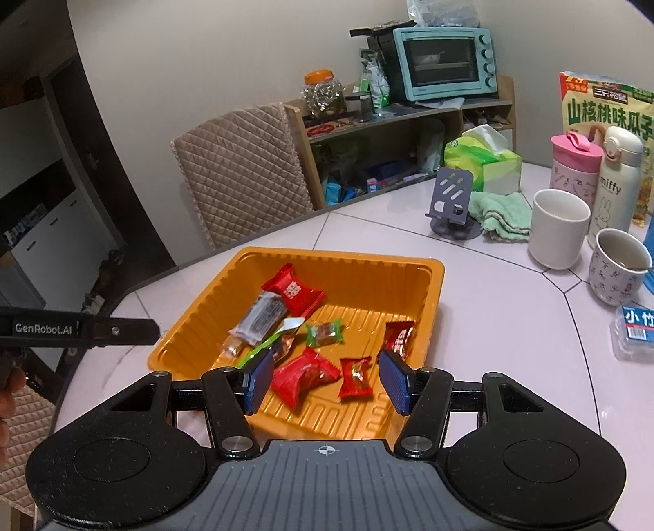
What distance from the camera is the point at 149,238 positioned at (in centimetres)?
268.0

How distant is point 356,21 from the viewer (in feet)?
3.084

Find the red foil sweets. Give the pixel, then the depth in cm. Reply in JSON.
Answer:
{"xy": [304, 376], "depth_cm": 28.0}

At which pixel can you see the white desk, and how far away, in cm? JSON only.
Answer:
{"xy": [491, 327], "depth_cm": 30.1}

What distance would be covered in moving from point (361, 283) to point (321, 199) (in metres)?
0.717

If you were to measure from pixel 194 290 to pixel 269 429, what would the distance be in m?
0.352

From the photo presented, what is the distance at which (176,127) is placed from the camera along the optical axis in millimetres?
1052

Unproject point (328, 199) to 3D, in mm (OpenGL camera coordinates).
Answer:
(5, 299, -1076)

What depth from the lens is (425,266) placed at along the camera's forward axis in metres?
0.301

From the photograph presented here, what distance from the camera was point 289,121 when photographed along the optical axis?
0.953 metres

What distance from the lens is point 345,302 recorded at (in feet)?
1.225

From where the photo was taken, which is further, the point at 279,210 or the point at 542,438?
the point at 279,210

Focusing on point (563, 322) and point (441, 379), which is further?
point (563, 322)

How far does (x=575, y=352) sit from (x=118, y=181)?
3.235 m

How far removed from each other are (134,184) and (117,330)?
1.306 meters

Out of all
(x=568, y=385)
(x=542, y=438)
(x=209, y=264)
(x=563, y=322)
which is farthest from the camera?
(x=209, y=264)

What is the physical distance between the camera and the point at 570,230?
0.896 ft

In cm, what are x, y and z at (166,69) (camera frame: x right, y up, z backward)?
(-65.5, 87.2, -88.9)

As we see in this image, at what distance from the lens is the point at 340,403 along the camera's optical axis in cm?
27.9

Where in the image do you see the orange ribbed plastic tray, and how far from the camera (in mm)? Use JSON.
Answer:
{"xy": [429, 286], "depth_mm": 280}
